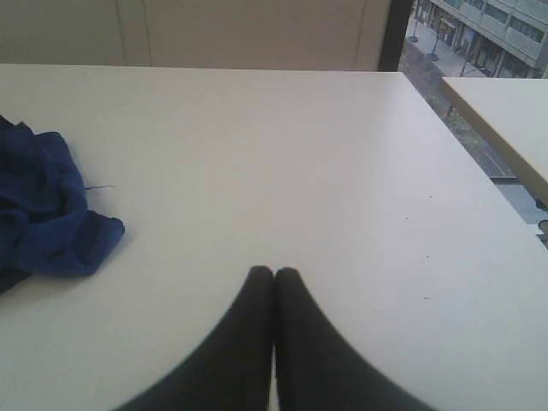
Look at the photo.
Euclidean distance to the towel located at 43,215 from fingertips: 31.4 cm
